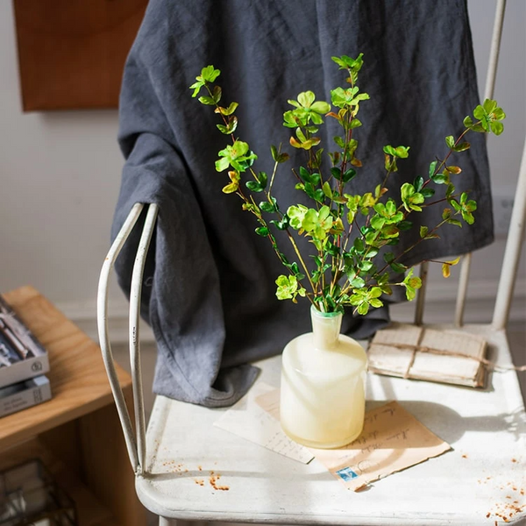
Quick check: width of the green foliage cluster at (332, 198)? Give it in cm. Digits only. 28.0
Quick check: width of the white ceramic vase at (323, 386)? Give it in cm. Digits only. 7.8
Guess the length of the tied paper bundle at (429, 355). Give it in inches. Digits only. 5.0
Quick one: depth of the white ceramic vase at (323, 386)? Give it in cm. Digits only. 101.1
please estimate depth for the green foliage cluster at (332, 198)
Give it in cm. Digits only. 92.7
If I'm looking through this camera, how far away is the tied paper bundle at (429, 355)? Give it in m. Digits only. 1.166
